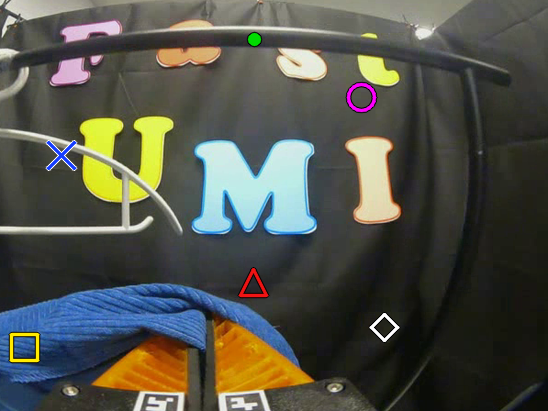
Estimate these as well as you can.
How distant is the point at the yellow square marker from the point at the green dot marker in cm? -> 23.5
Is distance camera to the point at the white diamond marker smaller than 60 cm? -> No.
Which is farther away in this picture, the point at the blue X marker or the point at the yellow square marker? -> point at the blue X marker
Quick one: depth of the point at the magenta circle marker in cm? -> 91.8
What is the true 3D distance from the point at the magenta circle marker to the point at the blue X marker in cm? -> 103.9
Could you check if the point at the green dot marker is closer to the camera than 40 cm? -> Yes.
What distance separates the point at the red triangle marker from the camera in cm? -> 82.6
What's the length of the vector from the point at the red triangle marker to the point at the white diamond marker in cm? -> 51.1
